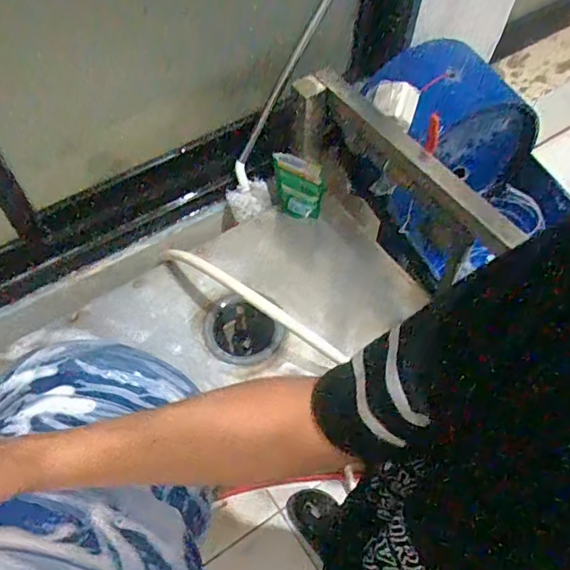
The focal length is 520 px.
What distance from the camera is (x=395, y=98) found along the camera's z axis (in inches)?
34.50

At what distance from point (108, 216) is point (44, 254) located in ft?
0.418

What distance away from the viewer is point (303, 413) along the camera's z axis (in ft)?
1.208

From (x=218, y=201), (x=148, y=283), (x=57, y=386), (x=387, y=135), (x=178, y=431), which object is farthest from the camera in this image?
(x=218, y=201)

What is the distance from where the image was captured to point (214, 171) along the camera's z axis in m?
0.946

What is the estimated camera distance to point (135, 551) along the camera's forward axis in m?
0.386

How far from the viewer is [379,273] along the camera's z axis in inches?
36.68

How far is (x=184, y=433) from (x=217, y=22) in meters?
0.689

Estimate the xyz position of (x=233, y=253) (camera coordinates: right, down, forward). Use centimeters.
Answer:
(-9.1, -5.3, 90.6)

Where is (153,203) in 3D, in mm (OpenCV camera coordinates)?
(-236, -145, 930)

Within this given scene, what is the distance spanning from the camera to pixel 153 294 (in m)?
0.848

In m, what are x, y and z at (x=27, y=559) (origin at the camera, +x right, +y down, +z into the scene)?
(-0.173, 0.184, 0.329)

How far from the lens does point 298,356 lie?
77.7cm

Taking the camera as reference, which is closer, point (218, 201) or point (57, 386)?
point (57, 386)

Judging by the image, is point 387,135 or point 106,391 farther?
point 387,135

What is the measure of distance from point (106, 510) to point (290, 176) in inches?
25.02

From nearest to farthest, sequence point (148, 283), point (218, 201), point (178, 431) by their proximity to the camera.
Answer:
point (178, 431) → point (148, 283) → point (218, 201)

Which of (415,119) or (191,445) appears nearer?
(191,445)

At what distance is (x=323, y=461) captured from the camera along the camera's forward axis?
36.6cm

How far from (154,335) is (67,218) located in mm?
249

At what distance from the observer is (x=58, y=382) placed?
0.480 meters

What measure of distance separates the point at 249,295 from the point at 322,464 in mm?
386

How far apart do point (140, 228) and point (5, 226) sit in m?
0.228
